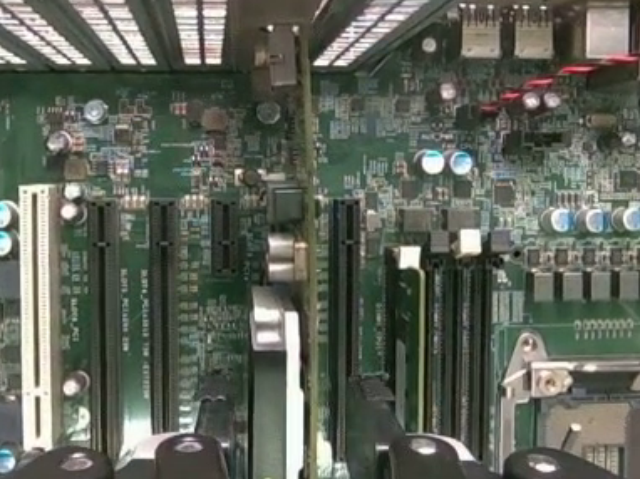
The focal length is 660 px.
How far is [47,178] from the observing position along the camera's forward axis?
8.41 inches

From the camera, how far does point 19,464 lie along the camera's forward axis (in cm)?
21.3

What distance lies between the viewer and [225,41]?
17.0 centimetres

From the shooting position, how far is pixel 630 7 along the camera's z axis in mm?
212

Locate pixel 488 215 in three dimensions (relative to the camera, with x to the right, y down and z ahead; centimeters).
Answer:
(5.9, -0.9, 23.9)

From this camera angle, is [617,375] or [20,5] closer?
[20,5]

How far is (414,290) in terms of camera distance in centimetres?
20.9

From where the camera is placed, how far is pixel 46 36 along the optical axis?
0.158 meters

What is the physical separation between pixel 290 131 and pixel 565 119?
9.8cm

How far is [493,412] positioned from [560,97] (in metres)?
0.113

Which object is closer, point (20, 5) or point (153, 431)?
point (20, 5)

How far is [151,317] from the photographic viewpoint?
8.76 inches

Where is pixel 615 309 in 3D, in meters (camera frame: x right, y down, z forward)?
(0.105, 0.025, 0.249)

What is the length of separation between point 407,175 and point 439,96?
2.9cm

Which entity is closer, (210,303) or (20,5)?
(20,5)

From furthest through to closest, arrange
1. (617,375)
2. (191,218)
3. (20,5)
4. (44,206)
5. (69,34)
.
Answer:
(617,375) → (191,218) → (44,206) → (69,34) → (20,5)

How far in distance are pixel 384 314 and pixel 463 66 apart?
9.0cm

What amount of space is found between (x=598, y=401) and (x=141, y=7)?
0.686ft

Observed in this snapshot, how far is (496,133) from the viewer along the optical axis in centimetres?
23.6

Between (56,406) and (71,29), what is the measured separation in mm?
126

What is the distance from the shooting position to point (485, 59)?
22.6 centimetres

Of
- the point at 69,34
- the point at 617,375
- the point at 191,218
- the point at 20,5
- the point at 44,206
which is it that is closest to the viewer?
the point at 20,5

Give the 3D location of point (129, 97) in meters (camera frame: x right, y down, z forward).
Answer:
(-0.064, -0.048, 0.215)
